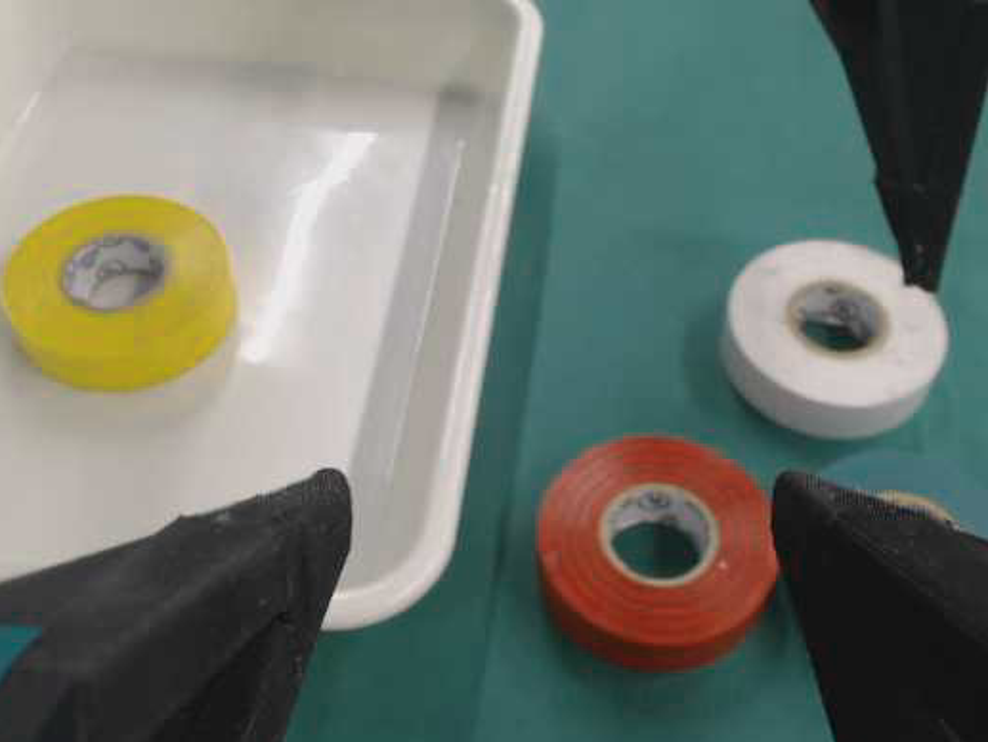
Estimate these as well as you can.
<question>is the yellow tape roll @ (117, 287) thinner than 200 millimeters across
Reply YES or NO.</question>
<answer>YES</answer>
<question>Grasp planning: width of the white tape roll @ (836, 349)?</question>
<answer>74 millimeters</answer>
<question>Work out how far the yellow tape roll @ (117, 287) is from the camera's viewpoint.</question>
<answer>427 millimeters</answer>
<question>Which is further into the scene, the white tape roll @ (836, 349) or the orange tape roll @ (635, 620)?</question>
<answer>the white tape roll</answer>
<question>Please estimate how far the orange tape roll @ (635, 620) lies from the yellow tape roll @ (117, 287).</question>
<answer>220 millimeters</answer>
